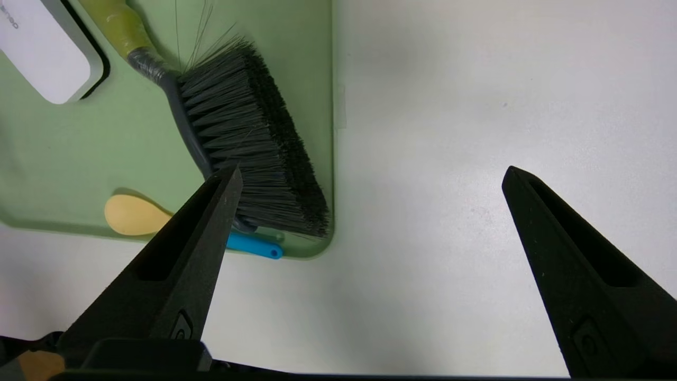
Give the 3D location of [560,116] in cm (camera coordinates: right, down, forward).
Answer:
(15.4, -5.5, 24.0)

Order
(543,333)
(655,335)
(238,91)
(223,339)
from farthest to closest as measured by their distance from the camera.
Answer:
1. (223,339)
2. (543,333)
3. (238,91)
4. (655,335)

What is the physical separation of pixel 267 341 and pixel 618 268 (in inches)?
12.78

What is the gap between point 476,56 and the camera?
0.243 meters

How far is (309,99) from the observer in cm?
26.9

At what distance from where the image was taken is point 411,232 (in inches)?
11.12

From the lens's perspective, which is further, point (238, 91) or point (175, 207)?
point (175, 207)

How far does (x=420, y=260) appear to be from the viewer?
0.943 ft

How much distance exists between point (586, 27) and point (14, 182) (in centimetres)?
52.7

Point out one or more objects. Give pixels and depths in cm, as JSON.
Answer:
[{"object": "brush", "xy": [248, 148], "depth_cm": 23.7}]

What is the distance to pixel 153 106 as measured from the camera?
0.297m

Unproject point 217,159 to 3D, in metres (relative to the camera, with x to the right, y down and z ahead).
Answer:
(-0.090, -0.026, 0.250)

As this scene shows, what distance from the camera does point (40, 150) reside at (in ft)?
1.100

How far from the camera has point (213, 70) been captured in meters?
0.237

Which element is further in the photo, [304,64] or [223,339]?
[223,339]

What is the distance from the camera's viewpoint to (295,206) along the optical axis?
9.20 inches

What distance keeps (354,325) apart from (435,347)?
0.075 meters

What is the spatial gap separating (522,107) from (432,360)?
0.744ft
